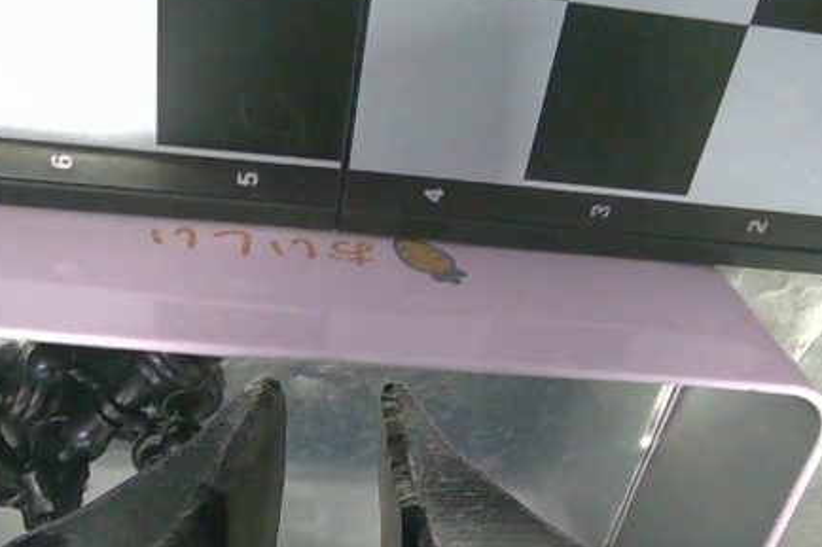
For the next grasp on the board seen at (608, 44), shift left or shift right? right
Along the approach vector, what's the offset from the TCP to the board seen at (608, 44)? approx. 1.5in
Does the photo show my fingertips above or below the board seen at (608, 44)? below
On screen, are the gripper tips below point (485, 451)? no
